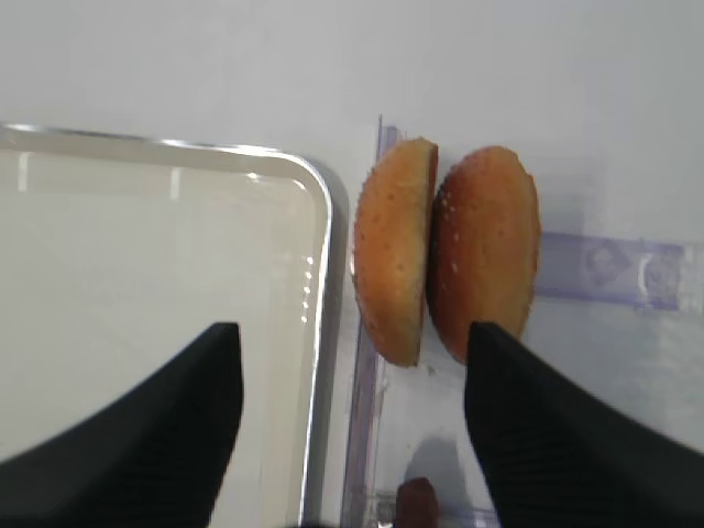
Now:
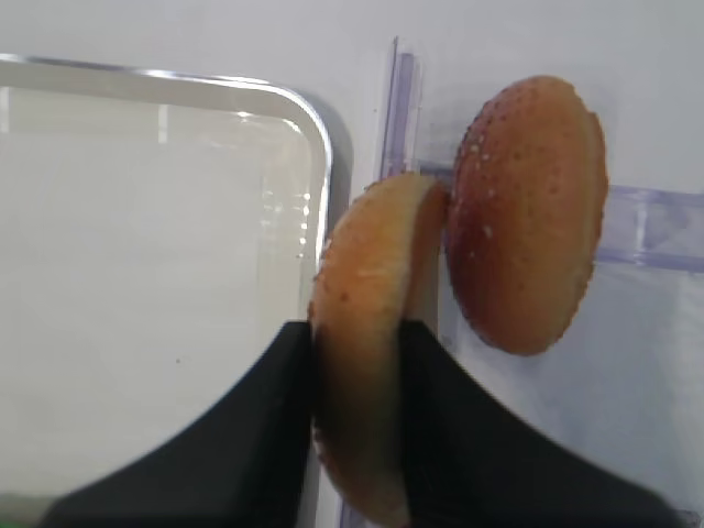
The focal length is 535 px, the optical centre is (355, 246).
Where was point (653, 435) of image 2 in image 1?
hidden
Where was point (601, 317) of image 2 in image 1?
[562, 346]
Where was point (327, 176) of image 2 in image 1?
[328, 227]
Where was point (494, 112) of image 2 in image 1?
[458, 174]
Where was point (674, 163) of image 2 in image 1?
[616, 215]
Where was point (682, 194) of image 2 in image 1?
[624, 241]
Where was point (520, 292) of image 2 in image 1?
[480, 314]
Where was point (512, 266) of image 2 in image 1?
[472, 293]
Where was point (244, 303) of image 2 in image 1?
[255, 336]
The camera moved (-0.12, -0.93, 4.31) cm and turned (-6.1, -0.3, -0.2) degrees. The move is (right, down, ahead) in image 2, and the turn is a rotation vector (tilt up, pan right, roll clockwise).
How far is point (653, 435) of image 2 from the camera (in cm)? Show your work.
In image 1: hidden, so can't triangulate
Depth by eye ~ 25.0 cm
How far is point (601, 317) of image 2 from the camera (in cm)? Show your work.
In image 1: (562, 346)
Lens distortion: small
With the camera's turn undone = (562, 346) rotated by (6.1, 0.3, 0.2) degrees = (562, 289)
Parallax in x = 562 - 601 = -39 px
Pixels from centre = 562 - 355 = 207 px
Depth = (focal length * move right - pixels from centre * move ahead) / parallax = (535 * (-0.12) - 207 * 4.31) / (-39) = (-64.2 - 892.17) / (-39) = -956.37 / (-39) = 24.5 cm
